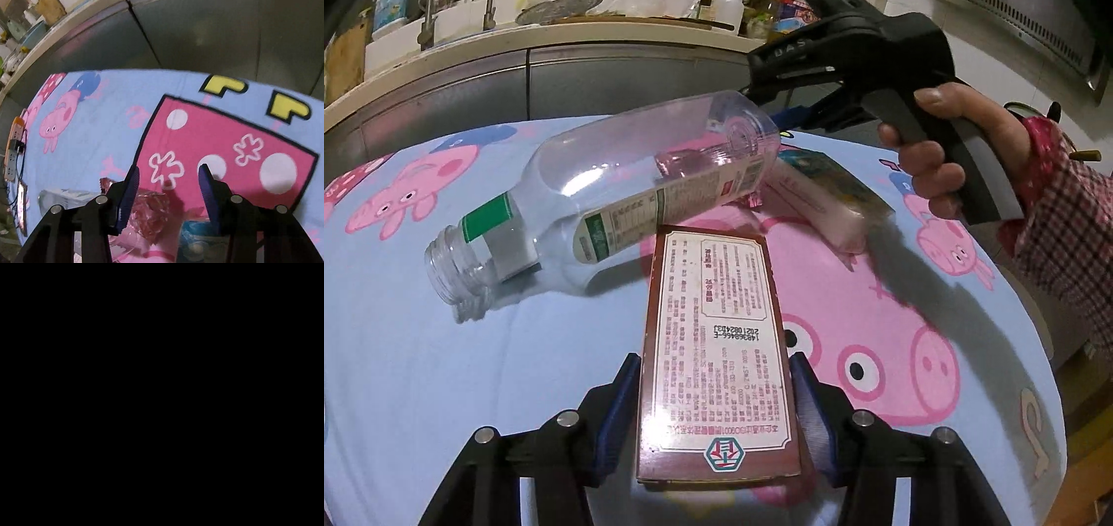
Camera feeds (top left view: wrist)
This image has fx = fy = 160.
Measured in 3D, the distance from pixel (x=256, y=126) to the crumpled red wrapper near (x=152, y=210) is 0.138 metres.
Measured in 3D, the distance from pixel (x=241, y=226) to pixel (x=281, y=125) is 0.133 metres.
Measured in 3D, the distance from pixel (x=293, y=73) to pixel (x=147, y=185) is 0.719 metres.
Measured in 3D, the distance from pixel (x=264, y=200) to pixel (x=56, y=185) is 0.325 metres.
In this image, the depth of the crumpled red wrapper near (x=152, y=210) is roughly 0.140 metres.
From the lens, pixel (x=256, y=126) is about 0.148 metres away.
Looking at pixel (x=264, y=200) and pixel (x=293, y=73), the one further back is pixel (x=293, y=73).
